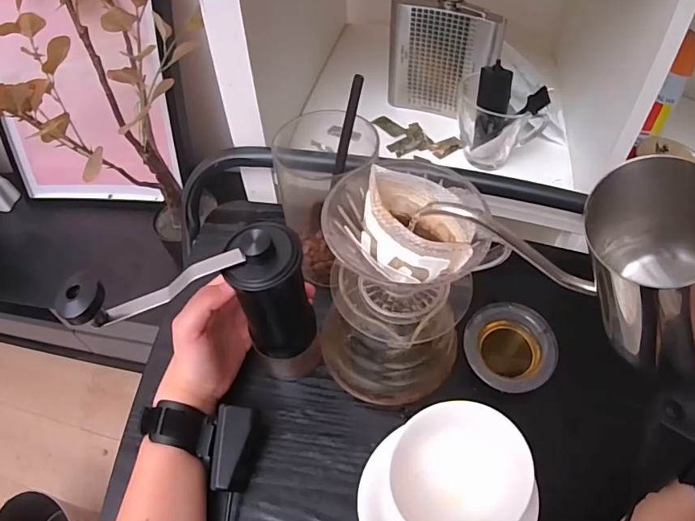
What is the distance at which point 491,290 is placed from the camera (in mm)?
484

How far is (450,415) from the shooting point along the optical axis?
1.037 feet

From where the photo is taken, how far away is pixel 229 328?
1.330 ft

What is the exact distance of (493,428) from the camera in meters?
0.309

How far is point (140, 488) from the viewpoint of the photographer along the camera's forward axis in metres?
0.318

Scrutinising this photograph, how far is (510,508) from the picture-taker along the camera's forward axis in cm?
28.5

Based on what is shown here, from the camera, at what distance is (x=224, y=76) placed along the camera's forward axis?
44.5 centimetres

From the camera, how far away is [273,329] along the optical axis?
14.77 inches

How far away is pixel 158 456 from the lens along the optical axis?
333mm
